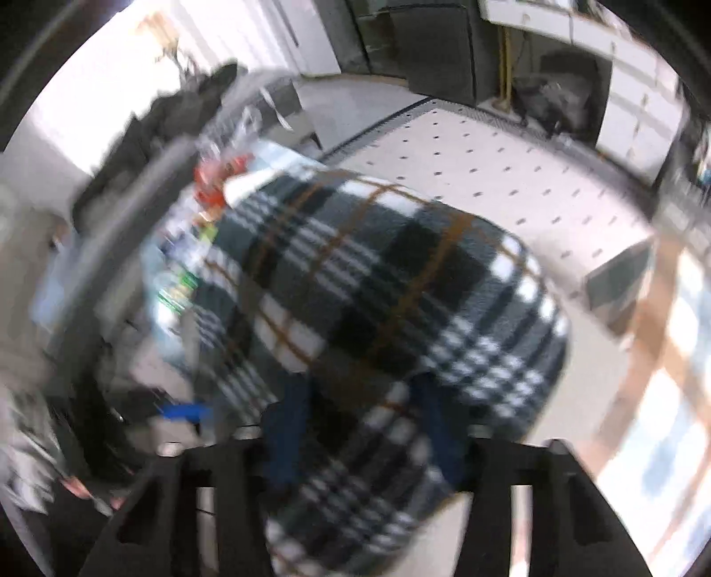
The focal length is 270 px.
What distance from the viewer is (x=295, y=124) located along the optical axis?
941 mm

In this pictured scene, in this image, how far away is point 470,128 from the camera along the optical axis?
1.058 metres

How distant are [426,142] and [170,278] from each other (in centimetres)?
116.0

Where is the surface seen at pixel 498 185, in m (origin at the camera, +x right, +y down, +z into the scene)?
(0.527, -0.467, 0.891)

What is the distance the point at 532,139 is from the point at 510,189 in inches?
17.82

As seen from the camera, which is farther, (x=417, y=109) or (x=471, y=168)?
(x=417, y=109)

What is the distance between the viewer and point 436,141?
3.495 ft

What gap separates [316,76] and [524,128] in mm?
1829

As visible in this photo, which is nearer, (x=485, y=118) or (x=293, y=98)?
(x=293, y=98)

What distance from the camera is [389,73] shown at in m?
1.327

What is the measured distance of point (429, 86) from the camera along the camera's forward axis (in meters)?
1.141

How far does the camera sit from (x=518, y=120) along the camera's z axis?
0.987 meters

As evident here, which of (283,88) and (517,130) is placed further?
(517,130)

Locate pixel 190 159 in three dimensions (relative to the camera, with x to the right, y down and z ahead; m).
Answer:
(-0.636, -0.542, 0.748)

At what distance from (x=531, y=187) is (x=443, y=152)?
1.373 ft

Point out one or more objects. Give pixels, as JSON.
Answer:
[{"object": "checked tablecloth", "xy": [667, 333]}]

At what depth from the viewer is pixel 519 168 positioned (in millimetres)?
899

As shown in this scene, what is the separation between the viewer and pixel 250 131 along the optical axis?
19.68 inches
